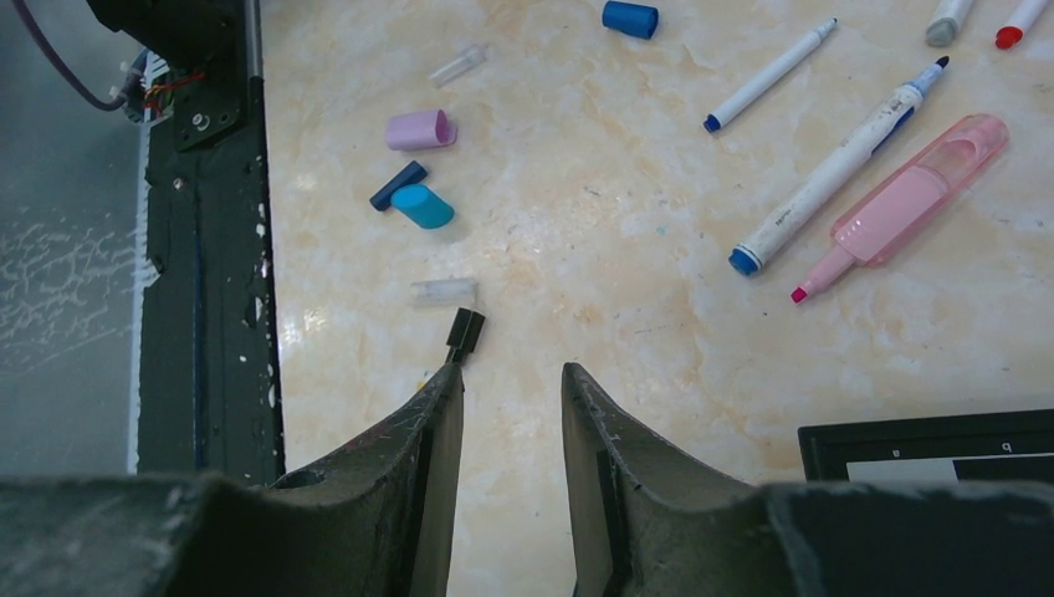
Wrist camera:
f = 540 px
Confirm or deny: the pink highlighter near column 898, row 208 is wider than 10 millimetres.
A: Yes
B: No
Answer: A
